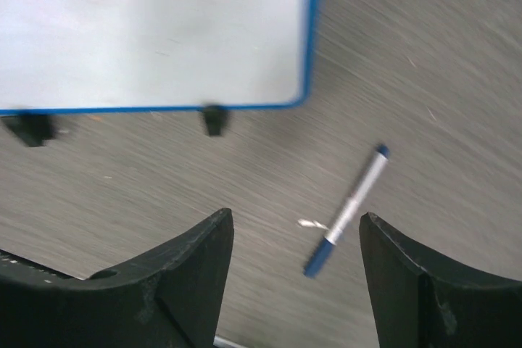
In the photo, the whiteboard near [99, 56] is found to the left of the gripper.
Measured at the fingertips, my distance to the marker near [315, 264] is 168 millimetres.
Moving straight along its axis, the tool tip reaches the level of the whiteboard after 90 millimetres.
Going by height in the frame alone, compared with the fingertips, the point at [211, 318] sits lower.
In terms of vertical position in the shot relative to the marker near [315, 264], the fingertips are further up.
